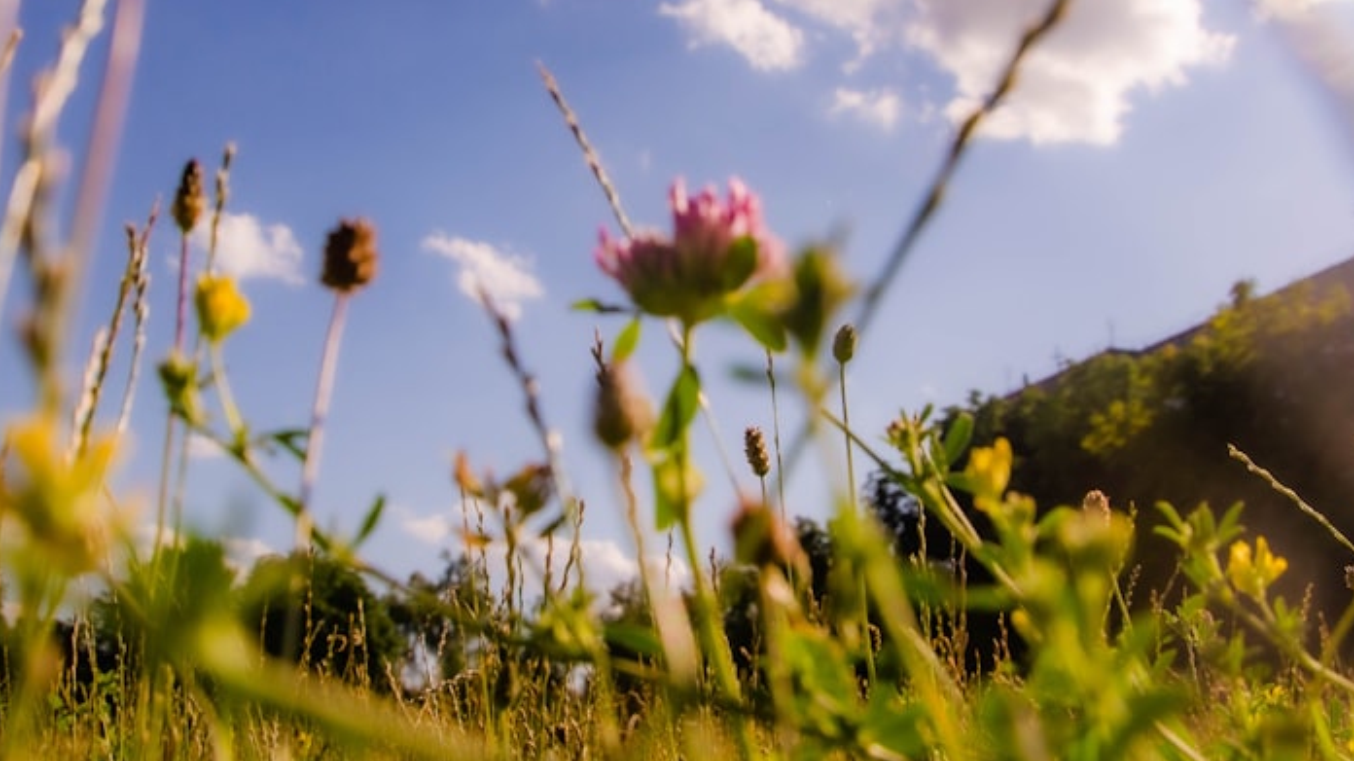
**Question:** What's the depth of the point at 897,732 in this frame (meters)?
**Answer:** 0.214 meters

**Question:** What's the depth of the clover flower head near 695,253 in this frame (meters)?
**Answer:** 0.218 meters

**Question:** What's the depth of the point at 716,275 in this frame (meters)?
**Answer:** 0.216 meters

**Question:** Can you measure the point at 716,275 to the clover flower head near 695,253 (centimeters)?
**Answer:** 0.5 centimeters

